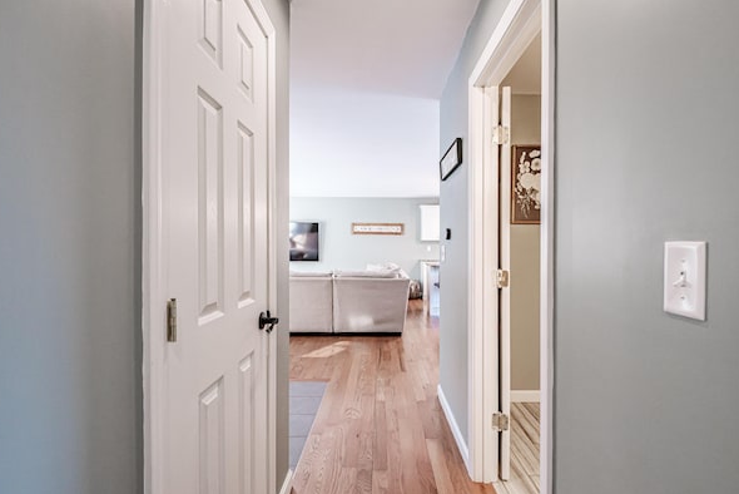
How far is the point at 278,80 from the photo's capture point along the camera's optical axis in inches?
68.4

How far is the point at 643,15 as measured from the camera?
683 mm

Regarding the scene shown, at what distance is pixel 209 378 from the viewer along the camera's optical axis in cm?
105

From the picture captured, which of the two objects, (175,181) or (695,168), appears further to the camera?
(175,181)

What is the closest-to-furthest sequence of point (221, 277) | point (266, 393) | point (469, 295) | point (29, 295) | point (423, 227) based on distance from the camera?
1. point (29, 295)
2. point (221, 277)
3. point (266, 393)
4. point (469, 295)
5. point (423, 227)

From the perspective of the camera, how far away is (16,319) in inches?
20.3

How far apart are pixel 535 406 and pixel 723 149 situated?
2.82m

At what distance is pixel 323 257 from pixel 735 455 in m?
8.70

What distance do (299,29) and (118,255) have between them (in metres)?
1.91

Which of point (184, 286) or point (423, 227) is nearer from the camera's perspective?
point (184, 286)

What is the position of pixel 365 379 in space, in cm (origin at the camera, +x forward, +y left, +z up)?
(344, 3, -119)

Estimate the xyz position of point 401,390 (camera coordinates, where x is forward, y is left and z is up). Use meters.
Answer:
(3.16, -0.27, -1.18)

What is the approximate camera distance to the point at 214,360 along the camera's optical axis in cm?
108

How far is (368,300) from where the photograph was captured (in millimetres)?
5132

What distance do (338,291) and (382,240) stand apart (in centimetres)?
405

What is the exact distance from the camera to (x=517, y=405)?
2.89 m

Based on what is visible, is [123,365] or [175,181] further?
[175,181]

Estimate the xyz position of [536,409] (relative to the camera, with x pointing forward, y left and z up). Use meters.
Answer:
(2.80, -1.25, -1.20)

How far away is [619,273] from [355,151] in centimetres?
434

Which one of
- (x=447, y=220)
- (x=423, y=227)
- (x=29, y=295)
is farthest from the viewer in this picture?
(x=423, y=227)

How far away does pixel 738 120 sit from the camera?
496mm

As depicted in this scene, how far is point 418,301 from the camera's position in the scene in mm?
8317

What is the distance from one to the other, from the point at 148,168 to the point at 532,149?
9.24 feet
